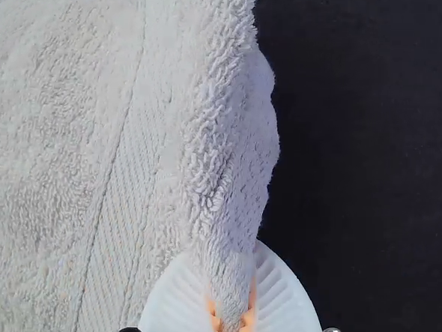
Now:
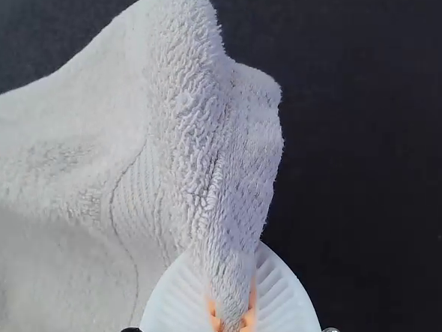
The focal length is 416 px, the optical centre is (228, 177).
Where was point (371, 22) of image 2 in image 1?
out of view
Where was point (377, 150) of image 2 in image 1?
[438, 90]
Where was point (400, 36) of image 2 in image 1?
out of view
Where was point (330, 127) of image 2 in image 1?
[367, 54]
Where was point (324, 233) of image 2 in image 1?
[372, 218]
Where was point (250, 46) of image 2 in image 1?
out of view
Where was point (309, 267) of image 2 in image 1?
[350, 276]
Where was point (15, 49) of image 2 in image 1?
out of view
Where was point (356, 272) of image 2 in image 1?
[420, 279]
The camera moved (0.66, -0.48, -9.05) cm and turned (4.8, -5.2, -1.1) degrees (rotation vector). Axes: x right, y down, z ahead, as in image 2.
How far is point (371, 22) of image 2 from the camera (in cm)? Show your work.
Match in image 1: out of view, so can't triangulate
Estimated depth: about 24.4 cm
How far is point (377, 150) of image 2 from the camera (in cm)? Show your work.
Match in image 1: (438, 90)
Lens distortion: too large to triangulate
Estimated depth: about 21.6 cm
